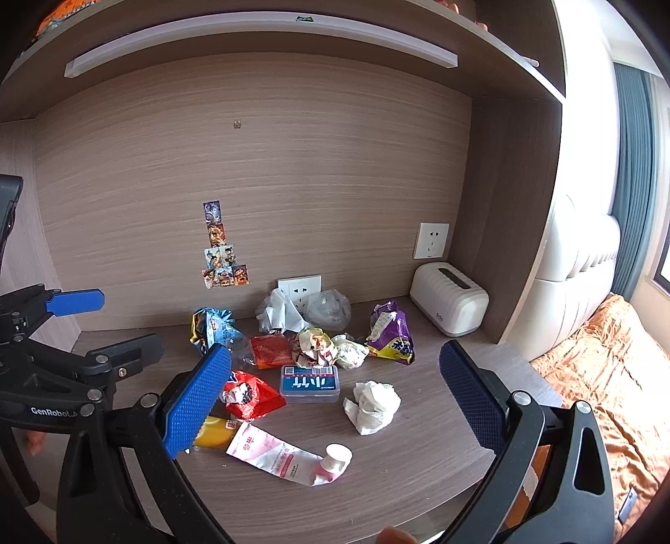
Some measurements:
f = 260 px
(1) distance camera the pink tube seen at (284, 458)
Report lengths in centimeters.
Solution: 25.7 centimetres.
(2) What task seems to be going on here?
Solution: A gripper seems to be about to pick up or clear away the clutter on the desk.
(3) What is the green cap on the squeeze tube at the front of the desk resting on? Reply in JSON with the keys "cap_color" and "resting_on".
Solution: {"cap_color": "white, not green", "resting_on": "the desk surface"}
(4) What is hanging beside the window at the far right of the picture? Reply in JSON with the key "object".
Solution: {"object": "curtain"}
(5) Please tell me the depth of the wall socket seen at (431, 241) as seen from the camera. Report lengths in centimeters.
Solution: 55.1 centimetres.
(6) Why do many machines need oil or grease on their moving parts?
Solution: Lubrication reduces friction and wear, so the parts move smoothly and last longer.
